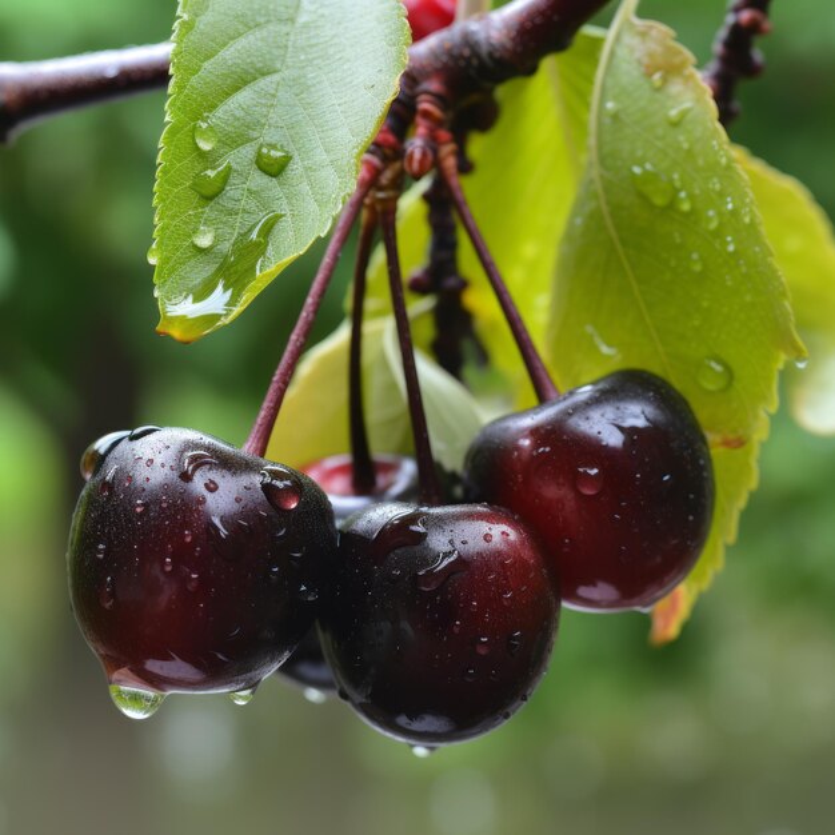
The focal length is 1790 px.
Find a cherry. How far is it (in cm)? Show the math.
Location: (194, 563)
Endpoints: (180, 691), (207, 435)
Apparent size = √((207 - 180)² + (691 - 435)²) = 257 px
Physical size ≈ 2.1 cm
Distance = focal length · physical size / apparent size = 1790 · 2.1 / 257 = 14.6 cm
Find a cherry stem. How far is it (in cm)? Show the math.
Location: (310, 312)
Endpoints: (251, 451), (374, 158)
Apparent size = √((374 - 251)² + (451 - 158)²) = 318 px
Physical size ≈ 2.8 cm
Distance = focal length · physical size / apparent size = 1790 · 2.8 / 318 = 15.8 cm
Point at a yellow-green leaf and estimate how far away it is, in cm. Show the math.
Location: (382, 402)
Endpoints: (286, 402), (475, 404)
Apparent size = √((475 - 286)² + (404 - 402)²) = 189 px
Physical size ≈ 2.2 cm
Distance = focal length · physical size / apparent size = 1790 · 2.2 / 189 = 20.8 cm
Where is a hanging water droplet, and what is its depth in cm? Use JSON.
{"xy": [136, 700], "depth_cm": 15.0}
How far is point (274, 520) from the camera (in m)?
0.144
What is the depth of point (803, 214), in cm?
21.8
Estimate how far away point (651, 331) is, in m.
0.174
